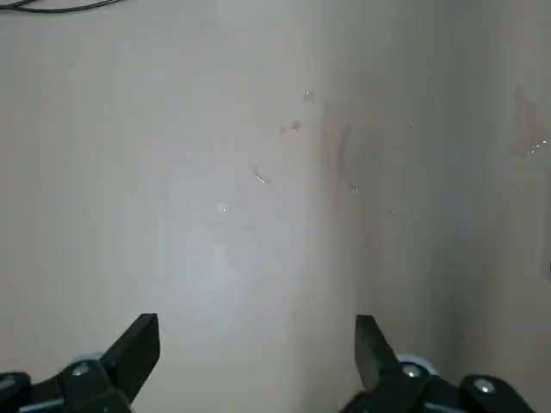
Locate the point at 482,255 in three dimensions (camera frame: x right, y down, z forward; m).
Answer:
(0.364, 0.078, 0.587)

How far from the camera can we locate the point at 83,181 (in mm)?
582

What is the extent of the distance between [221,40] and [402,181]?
15.09 inches

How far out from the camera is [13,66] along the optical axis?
557 millimetres

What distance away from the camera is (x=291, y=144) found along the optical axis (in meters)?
0.57

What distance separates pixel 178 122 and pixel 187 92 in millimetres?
52

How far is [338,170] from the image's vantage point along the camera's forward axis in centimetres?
57.1

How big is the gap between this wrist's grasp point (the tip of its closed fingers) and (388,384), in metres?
0.08

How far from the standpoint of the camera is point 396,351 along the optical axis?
0.61m

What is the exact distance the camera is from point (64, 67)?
0.56 meters

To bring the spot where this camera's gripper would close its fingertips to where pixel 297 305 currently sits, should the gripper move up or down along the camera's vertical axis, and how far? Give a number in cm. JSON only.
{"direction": "down", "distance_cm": 12.0}

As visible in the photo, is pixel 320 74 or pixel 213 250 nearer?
pixel 320 74

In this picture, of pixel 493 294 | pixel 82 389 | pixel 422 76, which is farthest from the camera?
pixel 493 294

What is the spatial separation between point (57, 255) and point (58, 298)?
0.271 ft

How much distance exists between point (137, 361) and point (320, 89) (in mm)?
518

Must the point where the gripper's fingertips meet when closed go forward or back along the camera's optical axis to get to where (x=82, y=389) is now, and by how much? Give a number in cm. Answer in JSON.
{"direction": "back", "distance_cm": 6.8}

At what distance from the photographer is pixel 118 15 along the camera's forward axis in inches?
21.38

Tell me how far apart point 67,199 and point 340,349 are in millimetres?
563

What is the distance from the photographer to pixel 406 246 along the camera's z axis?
58.7 cm

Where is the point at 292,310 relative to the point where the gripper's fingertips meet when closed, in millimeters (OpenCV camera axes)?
(36, 130, 452)

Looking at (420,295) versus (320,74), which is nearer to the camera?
(320,74)

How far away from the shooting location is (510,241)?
0.58 meters

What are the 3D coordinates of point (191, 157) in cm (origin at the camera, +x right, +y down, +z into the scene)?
(-14.7, -9.3, 57.3)

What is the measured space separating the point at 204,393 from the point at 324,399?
229 mm

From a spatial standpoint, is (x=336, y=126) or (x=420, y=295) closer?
(x=336, y=126)

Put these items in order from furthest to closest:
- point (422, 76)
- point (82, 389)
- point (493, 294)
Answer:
point (493, 294), point (422, 76), point (82, 389)

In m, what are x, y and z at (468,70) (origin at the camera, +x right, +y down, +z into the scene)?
(0.315, -0.232, 0.543)
